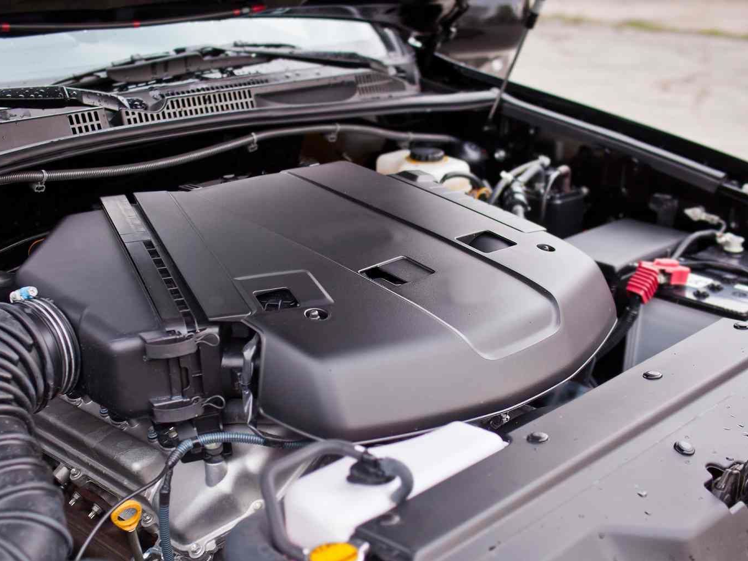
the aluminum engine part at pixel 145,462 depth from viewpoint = 130.1 cm.
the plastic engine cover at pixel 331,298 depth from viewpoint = 127.4 cm.
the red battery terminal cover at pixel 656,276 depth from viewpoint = 159.5 cm.
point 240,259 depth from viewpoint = 133.2 cm.
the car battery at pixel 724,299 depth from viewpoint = 158.2 cm.
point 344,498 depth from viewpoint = 109.9 cm.
